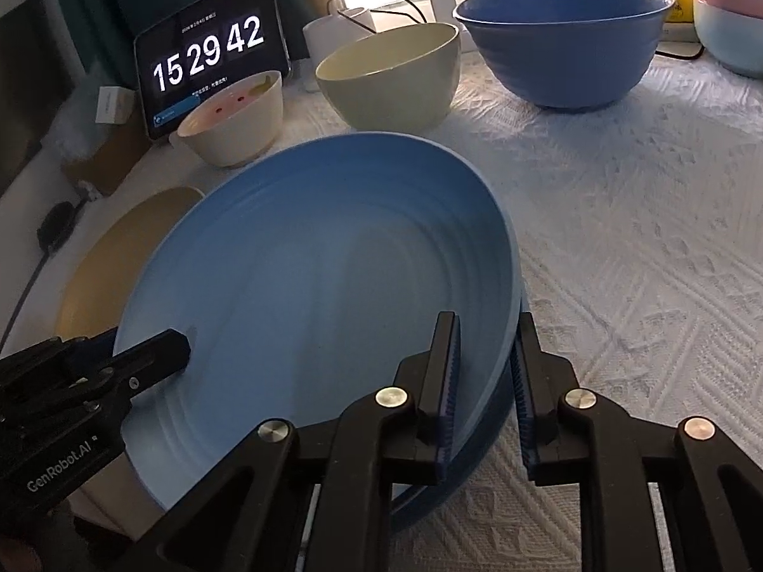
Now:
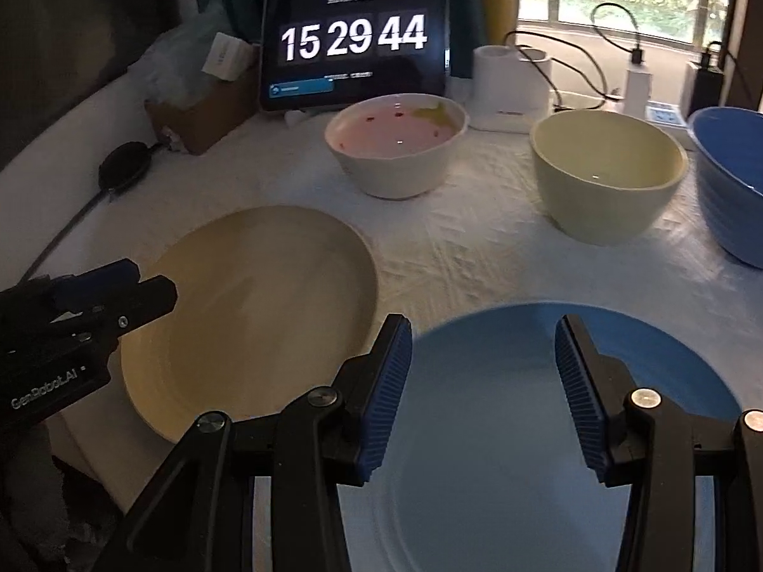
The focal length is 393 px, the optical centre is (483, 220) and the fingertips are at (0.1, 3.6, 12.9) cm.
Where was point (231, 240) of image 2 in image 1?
[127, 241]
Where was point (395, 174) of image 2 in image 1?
[226, 139]
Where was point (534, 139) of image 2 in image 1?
[319, 68]
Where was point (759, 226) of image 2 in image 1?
[538, 59]
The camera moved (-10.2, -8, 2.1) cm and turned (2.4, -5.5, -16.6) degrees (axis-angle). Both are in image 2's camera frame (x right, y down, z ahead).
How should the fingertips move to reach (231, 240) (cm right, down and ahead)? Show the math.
Match in image 1: (127, 241)
Lens distortion: too large to triangulate
Depth by eye ≈ 26.3 cm
Right of the camera ≈ -19.8 cm
Down from the camera ≈ 1.6 cm
From the fingertips = (right, down, depth) − fingertips = (-19.8, 1.6, 26.3) − (0.1, 3.6, 12.9) = (-19.9, -2.0, 13.4) cm
Between the fingers? no
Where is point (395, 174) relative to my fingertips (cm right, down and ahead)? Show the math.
Match in image 1: (226, 139)
Lens distortion: too large to triangulate
Depth by eye ≈ 28.4 cm
Right of the camera ≈ -6.5 cm
Down from the camera ≈ -3.4 cm
From the fingertips = (right, down, depth) − fingertips = (-6.5, -3.4, 28.4) − (0.1, 3.6, 12.9) = (-6.6, -7.0, 15.5) cm
Between the fingers? no
